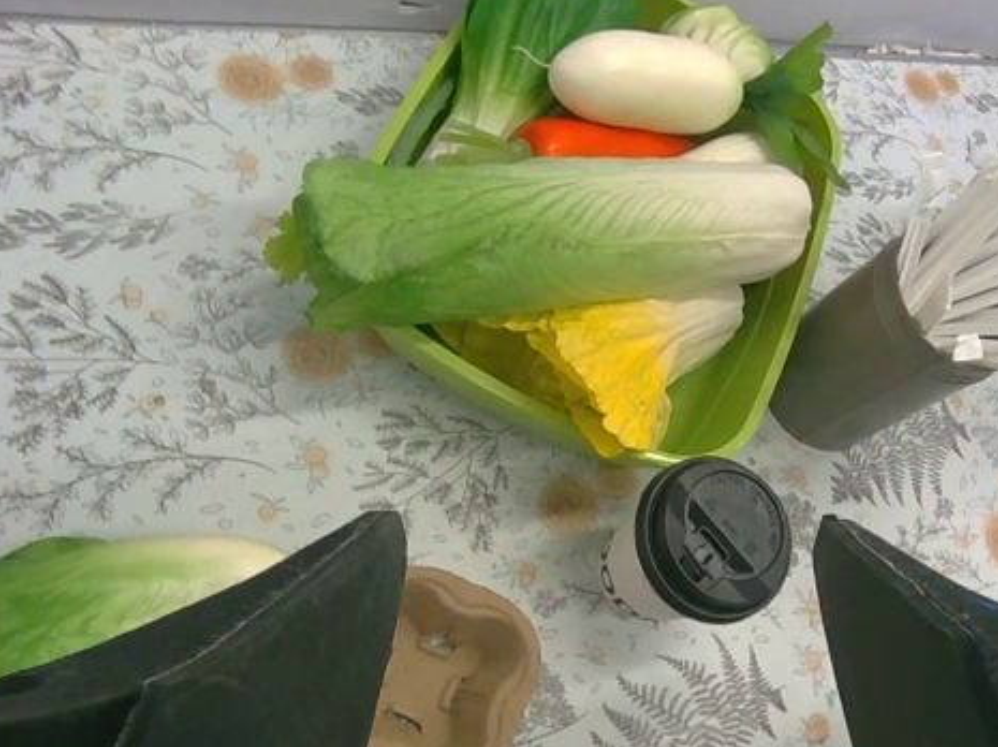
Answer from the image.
From fingertips to the brown pulp cup carrier at (x=458, y=683), what's the distance, in millimetres? Reply in plain English. Answer: The gap between the jaw tips and the brown pulp cup carrier at (x=458, y=683) is about 358 mm.
Do you know how far the fingertips are from the green bowl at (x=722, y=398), in millimetres? Reply in plain English. Answer: The distance separating the green bowl from the fingertips is 433 mm.
